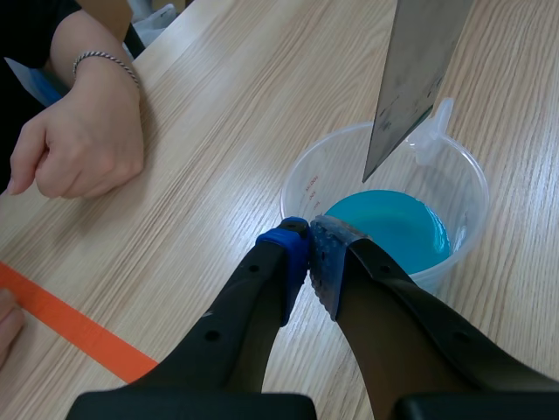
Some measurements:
What's the camera depth reading for point [449, 339] (mm)? Tell me briefly.
Roughly 64 mm.
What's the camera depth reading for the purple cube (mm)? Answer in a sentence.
I don't see the purple cube anywhere in the frame.
Check if the blue solution is closer to camera than point [117, 94]. Return a boolean.
True
